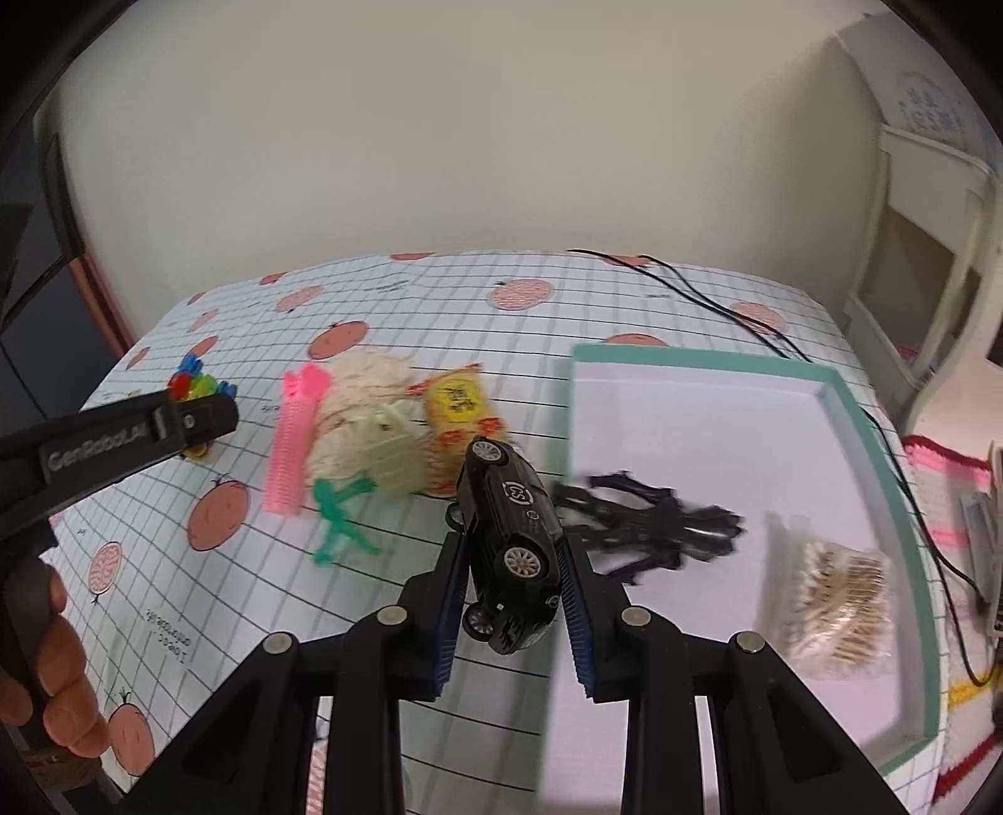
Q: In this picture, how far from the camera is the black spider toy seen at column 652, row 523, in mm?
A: 168 mm.
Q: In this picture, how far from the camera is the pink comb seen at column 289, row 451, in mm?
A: 221 mm.
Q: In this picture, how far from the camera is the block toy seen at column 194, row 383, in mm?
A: 129 mm.
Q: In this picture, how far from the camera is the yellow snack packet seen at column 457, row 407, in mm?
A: 240 mm.
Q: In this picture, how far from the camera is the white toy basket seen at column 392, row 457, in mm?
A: 205 mm.
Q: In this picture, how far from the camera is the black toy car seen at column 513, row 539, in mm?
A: 100 mm.
